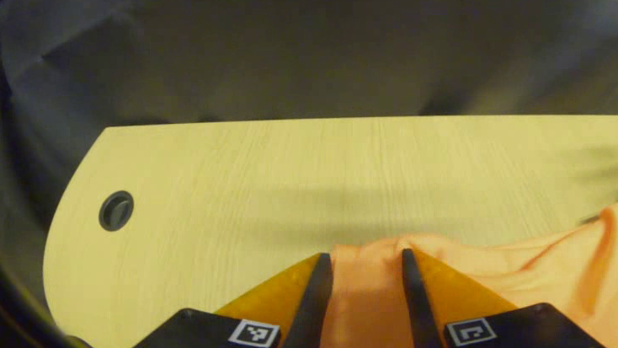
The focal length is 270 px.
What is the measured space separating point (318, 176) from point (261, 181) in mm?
53

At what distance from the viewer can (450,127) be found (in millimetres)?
254

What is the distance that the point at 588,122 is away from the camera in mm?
217

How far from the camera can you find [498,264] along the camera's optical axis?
0.147m

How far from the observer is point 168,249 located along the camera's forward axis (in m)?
0.209

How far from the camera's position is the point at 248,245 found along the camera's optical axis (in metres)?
0.206

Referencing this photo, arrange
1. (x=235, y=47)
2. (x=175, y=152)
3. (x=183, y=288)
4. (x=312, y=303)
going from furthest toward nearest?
(x=175, y=152) > (x=235, y=47) > (x=183, y=288) > (x=312, y=303)

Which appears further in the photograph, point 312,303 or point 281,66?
point 281,66

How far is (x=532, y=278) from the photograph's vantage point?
0.423ft

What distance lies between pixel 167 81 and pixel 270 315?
0.942 ft

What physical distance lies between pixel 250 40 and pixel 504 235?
0.296 m

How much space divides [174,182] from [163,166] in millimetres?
34

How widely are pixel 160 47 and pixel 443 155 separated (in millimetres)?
320

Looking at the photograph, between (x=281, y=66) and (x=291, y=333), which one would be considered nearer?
(x=291, y=333)

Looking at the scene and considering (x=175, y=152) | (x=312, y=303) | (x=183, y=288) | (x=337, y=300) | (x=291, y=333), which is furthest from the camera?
(x=175, y=152)

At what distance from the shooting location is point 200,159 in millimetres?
272

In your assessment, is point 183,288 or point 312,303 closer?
point 312,303

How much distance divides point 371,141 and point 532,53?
0.211 meters

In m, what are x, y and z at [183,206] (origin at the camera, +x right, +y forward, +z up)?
(-0.120, 0.236, -0.038)

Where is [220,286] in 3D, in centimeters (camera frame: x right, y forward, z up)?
(-7.2, 18.5, -10.0)

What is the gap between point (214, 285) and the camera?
0.186 meters

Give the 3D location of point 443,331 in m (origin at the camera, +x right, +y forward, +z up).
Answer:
(0.040, 0.068, -0.063)

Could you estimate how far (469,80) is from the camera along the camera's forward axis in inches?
8.88
